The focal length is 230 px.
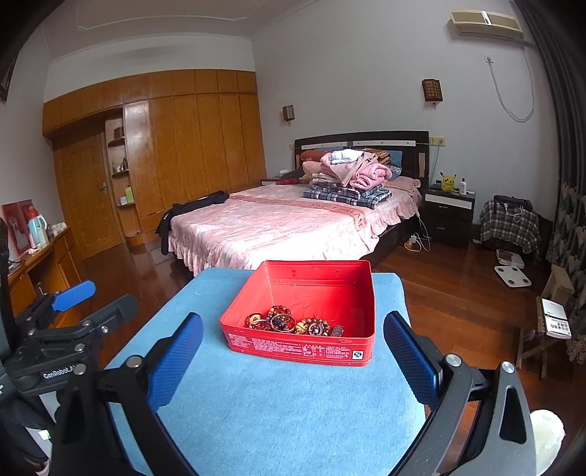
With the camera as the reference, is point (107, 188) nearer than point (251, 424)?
No

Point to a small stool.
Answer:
[558,283]

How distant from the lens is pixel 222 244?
1.001 meters

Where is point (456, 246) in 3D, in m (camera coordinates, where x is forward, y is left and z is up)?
(1.648, -1.483, 0.026)

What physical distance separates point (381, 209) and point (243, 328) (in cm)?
138.4

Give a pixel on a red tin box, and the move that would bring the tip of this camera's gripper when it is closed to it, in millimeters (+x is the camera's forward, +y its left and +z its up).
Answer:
(296,347), offset (189, -4, -112)

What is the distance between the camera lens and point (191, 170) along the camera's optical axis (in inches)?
118.85

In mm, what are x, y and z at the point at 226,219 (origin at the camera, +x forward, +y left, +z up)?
(1362, 419, 188)

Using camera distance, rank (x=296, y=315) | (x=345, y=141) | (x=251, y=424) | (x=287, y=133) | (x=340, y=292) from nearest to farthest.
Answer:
(x=251, y=424) → (x=296, y=315) → (x=340, y=292) → (x=345, y=141) → (x=287, y=133)

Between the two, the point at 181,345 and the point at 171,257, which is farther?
the point at 171,257

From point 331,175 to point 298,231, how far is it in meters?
0.685

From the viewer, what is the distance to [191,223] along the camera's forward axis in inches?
55.62

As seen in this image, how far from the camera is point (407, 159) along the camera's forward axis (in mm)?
2014

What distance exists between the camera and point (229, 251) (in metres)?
0.948

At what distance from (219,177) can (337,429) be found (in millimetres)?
3671

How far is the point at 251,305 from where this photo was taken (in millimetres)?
457

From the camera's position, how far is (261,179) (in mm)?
3727

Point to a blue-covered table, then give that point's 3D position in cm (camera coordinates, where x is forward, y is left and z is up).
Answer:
(278,402), at (26.6, 2.1, -21.7)

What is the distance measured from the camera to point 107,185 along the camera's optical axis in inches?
96.61

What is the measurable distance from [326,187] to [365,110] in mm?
1467
